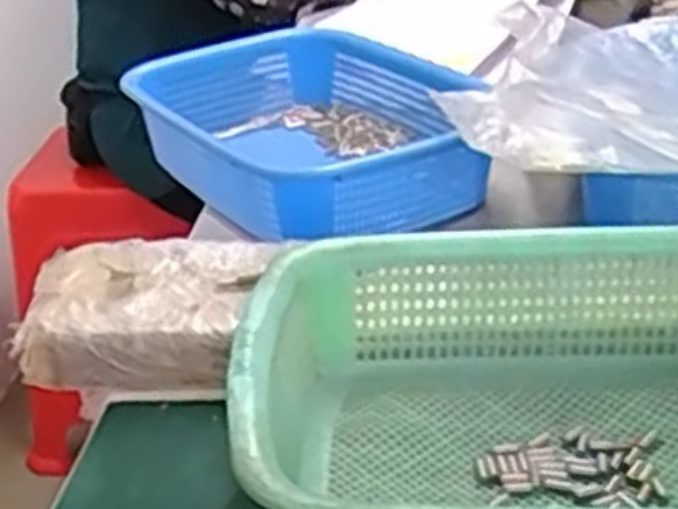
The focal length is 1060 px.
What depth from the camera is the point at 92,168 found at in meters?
1.544

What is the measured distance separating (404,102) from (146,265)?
11.80 inches

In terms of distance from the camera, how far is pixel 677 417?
51.7 cm

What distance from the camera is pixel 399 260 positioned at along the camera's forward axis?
54.3 centimetres

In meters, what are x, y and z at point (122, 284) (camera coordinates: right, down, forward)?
(-0.124, 0.018, 0.600)

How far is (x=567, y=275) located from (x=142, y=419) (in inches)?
9.05

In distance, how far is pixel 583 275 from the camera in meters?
0.543

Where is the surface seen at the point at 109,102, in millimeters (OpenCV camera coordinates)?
(-306, -199, 1420)

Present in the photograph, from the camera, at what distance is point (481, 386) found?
1.801 ft

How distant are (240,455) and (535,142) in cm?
28.6

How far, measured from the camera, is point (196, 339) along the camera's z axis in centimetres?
55.9

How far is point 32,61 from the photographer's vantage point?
5.934 feet

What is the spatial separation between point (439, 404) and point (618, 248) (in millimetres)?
117

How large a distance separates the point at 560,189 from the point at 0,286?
1.274 meters

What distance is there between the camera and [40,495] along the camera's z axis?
1701mm

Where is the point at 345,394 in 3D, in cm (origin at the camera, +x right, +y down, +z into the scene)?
(0.3, 7.1, 53.6)

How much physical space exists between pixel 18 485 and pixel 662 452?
4.631 ft

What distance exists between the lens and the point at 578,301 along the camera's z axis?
1.795 ft
